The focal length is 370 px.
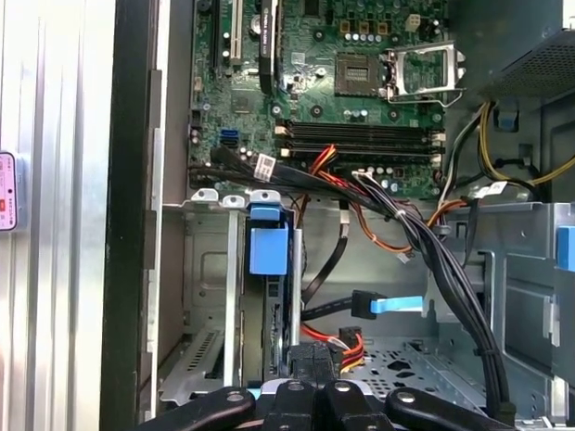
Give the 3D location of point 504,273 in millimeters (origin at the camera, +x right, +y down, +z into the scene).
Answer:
(152, 41, 256)

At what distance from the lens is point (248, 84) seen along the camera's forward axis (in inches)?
13.84

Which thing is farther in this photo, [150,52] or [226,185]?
[226,185]

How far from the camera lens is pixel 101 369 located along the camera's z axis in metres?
0.188

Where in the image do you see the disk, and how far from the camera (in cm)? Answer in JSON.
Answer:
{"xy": [269, 251], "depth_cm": 21.0}

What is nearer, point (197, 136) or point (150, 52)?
point (150, 52)

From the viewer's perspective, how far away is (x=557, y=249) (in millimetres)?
209

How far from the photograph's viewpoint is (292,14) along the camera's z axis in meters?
0.355

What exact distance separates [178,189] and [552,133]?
36.2 cm

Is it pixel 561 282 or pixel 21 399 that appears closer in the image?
pixel 561 282

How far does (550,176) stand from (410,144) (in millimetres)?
120

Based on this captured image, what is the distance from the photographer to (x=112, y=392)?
0.616 ft

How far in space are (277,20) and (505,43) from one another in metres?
0.174

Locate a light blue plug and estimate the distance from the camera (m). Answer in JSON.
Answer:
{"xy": [394, 307], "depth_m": 0.193}

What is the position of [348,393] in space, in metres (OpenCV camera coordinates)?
(0.018, 0.052, 0.107)

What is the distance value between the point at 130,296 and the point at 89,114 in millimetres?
252

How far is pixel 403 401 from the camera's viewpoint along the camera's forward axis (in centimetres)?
10.4

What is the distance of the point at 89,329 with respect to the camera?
0.359 meters

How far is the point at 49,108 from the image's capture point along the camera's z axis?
36.1 cm
